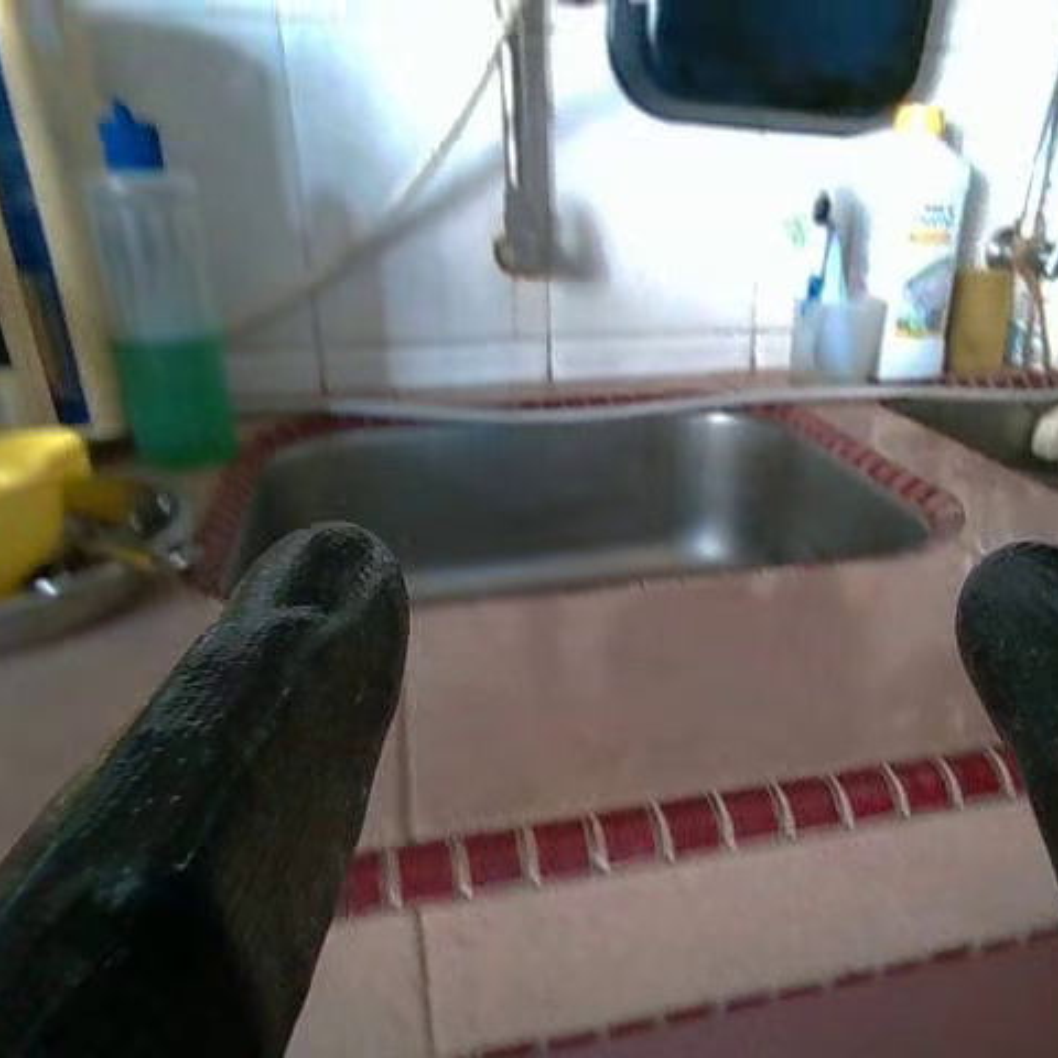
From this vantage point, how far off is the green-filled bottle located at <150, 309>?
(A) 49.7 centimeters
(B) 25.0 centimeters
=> A
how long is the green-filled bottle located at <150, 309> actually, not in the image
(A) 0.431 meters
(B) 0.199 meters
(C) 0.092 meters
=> B
